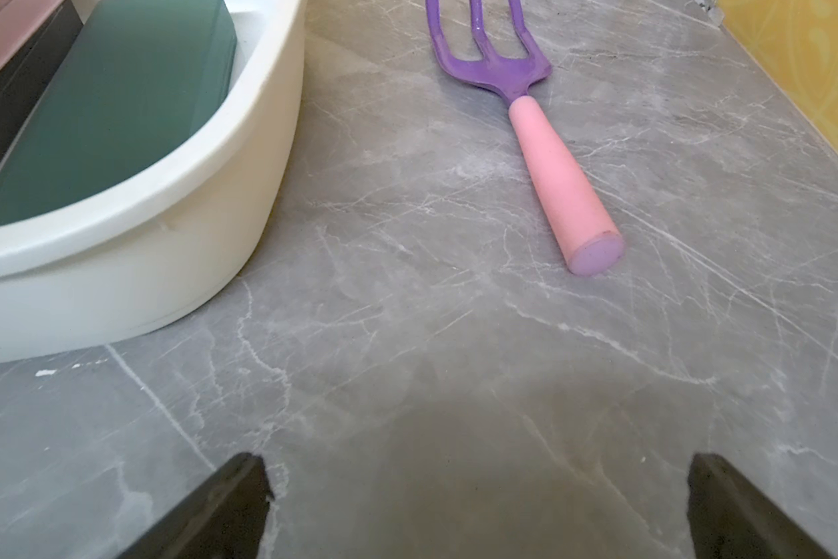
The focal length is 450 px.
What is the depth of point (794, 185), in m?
0.253
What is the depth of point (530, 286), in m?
0.201
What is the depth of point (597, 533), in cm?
14.7
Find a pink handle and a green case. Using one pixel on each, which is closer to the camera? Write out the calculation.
Pink handle: pixel (587, 236), depth ≈ 19.1 cm
Green case: pixel (137, 88), depth ≈ 21.7 cm
Comparison: 19.1 < 21.7
Answer: pink handle
